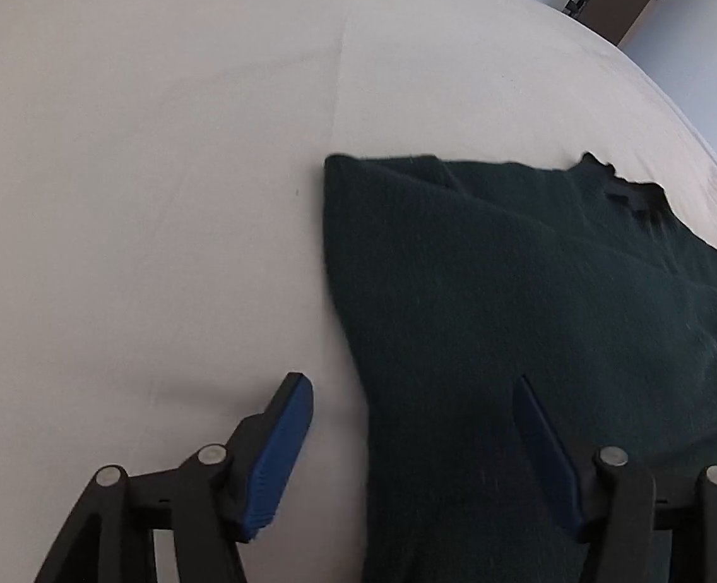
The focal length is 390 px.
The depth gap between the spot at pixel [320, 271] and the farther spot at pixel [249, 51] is 77 mm.
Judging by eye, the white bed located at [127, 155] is 157 mm from the camera.
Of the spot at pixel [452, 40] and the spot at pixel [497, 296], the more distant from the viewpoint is the spot at pixel [452, 40].
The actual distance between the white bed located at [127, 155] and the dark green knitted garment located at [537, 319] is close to 206 mm.
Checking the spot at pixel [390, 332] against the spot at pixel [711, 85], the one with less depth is the spot at pixel [390, 332].
